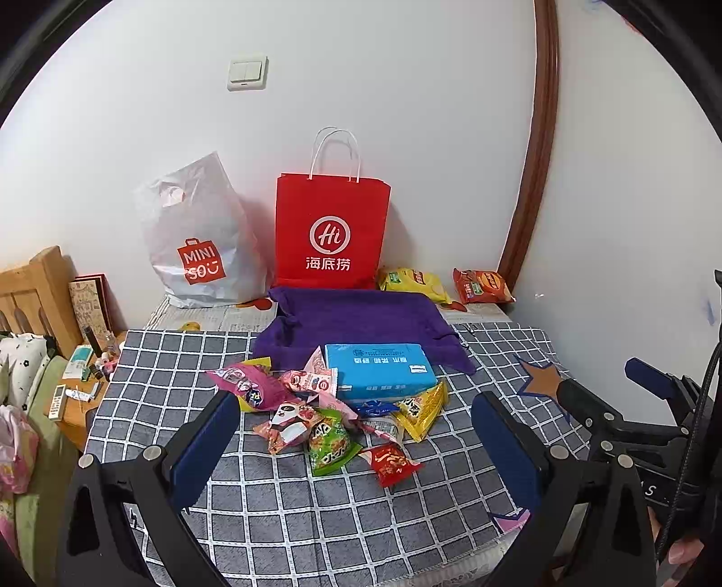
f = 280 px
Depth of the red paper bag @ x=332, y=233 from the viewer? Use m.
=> around 0.560 meters
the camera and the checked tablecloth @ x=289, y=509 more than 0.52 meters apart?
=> no
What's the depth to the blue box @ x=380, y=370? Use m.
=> around 0.382 meters
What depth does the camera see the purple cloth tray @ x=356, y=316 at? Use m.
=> around 0.587 meters
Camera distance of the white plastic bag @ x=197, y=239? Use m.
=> around 0.459 meters
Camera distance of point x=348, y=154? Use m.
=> around 0.568 meters
